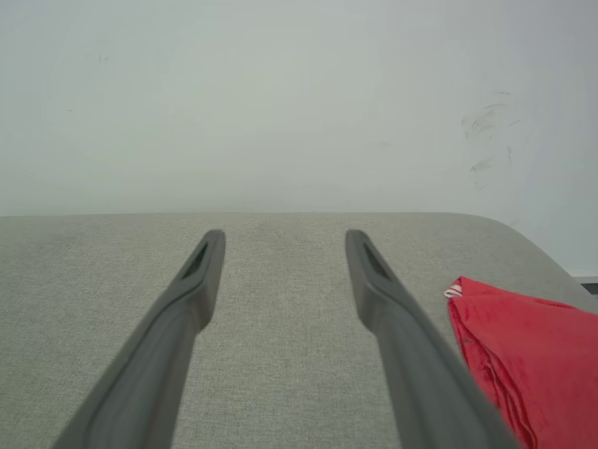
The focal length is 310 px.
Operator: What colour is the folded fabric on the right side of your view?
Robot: Red
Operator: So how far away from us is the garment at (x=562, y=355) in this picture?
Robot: around 24.0 centimetres
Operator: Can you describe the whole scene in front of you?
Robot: I see a flat grey surface with a fabric-like texture, set against a plain pale wall that has a few scuff marks on the right. A piece of folded red cloth lies at the right edge, partly out of view. My two grey gripper fingers reach in from the bottom.
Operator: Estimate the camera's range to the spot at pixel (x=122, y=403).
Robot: around 5.3 centimetres
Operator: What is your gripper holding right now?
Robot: Nothing, it's empty
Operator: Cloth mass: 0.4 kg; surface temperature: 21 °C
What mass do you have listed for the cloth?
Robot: 0.4 kg
